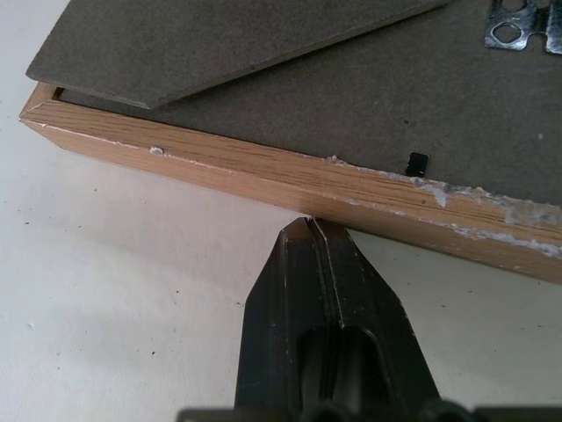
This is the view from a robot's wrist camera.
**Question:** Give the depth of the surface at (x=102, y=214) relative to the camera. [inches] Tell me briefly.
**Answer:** 4.7 inches from the camera.

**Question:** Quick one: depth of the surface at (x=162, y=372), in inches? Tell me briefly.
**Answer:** 3.9 inches, roughly.

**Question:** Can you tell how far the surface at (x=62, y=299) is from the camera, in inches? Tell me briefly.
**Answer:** That's 4.4 inches.

